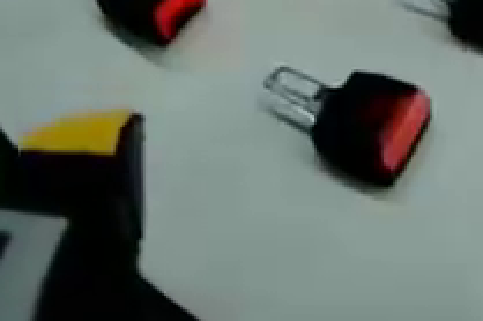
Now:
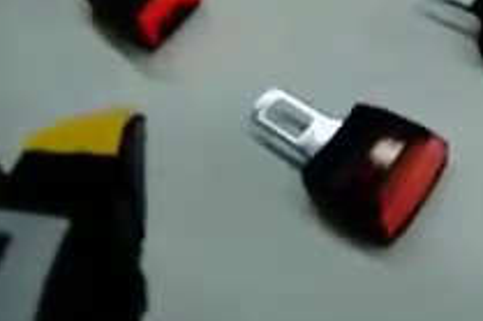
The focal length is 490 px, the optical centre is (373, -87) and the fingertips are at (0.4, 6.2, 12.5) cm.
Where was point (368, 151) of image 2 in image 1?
[365, 105]
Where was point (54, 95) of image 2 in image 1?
[71, 92]
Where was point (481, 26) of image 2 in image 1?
[450, 11]
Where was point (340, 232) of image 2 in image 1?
[345, 178]
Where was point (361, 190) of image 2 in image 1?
[363, 136]
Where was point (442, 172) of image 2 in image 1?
[428, 123]
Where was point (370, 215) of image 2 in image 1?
[372, 157]
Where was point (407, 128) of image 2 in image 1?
[398, 87]
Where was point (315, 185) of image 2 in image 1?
[320, 142]
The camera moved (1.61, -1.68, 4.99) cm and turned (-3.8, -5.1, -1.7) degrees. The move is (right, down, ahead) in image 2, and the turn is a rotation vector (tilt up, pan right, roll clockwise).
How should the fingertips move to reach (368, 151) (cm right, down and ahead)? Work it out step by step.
Same point in image 1: (365, 105)
Lens distortion: too large to triangulate
Estimated depth ≈ 17.8 cm
Right of the camera ≈ -0.2 cm
Down from the camera ≈ 9.5 cm
Offset = (right, down, depth) - fingertips = (-0.2, 9.5, 17.8) - (0.4, 6.2, 12.5) = (-0.6, 3.3, 5.3) cm
Between the fingers? no
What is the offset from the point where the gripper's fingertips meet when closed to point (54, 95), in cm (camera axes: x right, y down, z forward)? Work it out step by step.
Same point in image 1: (71, 92)
Lens distortion: too large to triangulate
Estimated depth ≈ 22.4 cm
Right of the camera ≈ -18.5 cm
Down from the camera ≈ 10.6 cm
Offset = (right, down, depth) - fingertips = (-18.5, 10.6, 22.4) - (0.4, 6.2, 12.5) = (-18.9, 4.4, 9.9) cm
Between the fingers? no
